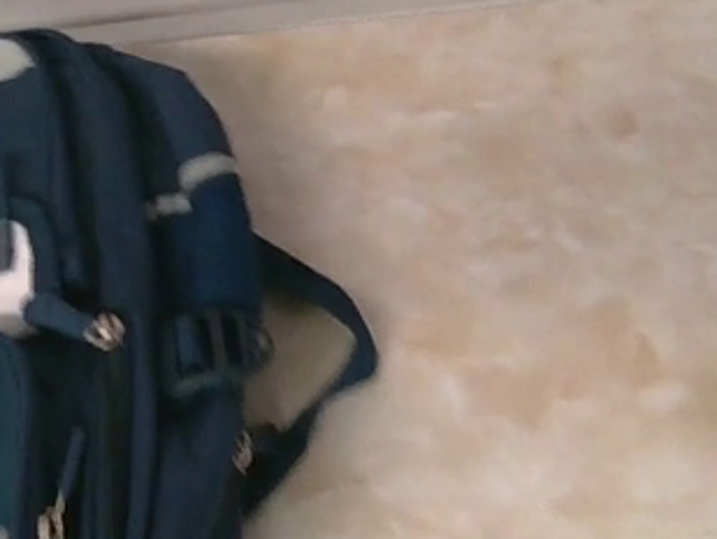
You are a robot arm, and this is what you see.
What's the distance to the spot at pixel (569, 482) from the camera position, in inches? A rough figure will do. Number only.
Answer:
13
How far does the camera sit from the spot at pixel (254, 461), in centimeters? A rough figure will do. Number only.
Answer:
37
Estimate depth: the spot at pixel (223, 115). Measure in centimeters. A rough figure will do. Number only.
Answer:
48
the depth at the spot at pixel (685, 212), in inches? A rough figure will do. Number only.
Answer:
15
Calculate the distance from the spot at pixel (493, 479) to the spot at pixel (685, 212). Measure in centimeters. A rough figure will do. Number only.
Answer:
14
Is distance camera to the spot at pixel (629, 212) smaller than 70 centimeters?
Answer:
yes
